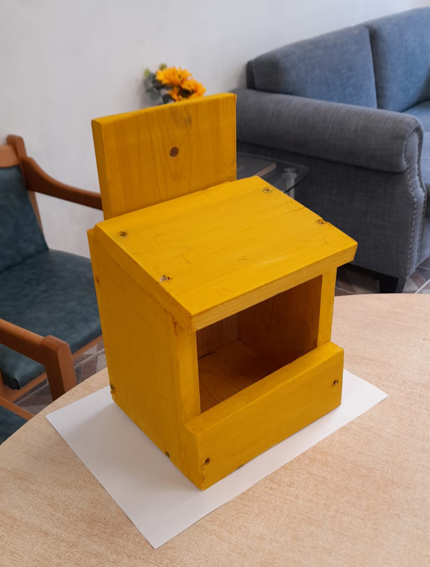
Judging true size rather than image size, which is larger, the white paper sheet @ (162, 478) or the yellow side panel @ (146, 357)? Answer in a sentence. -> That's the white paper sheet.
